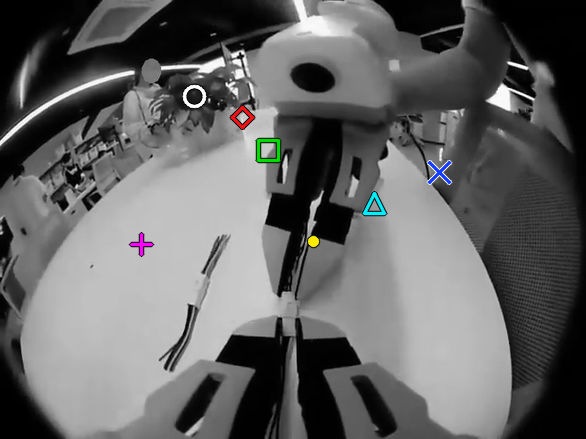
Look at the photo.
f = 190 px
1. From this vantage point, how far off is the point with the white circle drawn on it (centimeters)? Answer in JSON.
{"result_cm": 45.0}
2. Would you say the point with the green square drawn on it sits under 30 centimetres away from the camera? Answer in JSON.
{"result": false}
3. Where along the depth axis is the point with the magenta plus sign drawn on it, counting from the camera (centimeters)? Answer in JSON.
{"result_cm": 23.8}
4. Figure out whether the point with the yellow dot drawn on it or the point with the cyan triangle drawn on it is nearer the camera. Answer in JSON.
{"result": "point with the yellow dot drawn on it"}
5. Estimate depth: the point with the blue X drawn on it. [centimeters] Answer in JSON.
{"result_cm": 23.1}
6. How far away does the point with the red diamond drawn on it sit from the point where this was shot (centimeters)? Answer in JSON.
{"result_cm": 119.9}
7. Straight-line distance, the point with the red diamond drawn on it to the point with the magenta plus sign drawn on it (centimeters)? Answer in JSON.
{"result_cm": 126.6}
